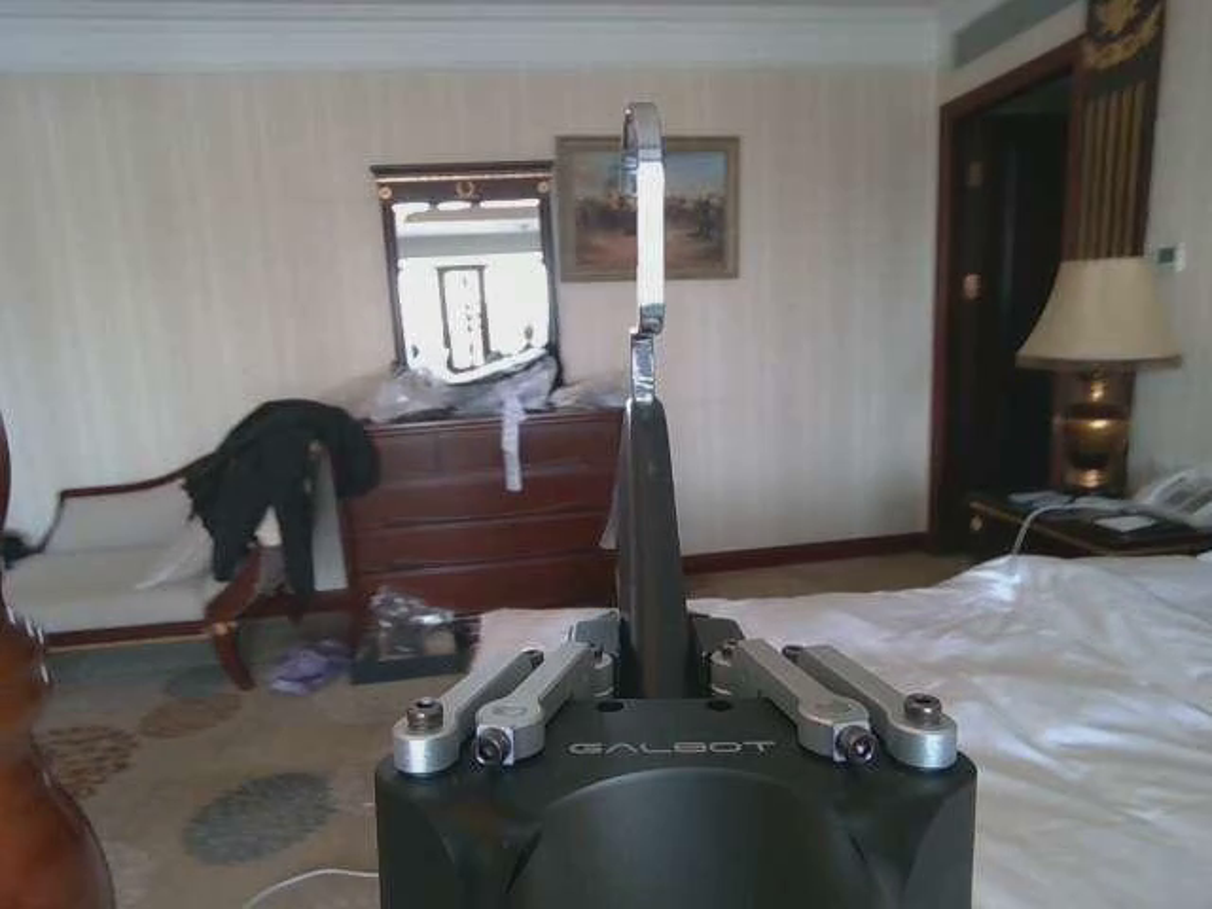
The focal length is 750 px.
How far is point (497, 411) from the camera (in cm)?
290.8
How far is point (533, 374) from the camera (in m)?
2.955
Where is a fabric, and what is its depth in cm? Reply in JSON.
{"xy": [258, 468], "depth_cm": 248.1}
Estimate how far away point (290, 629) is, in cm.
317.5
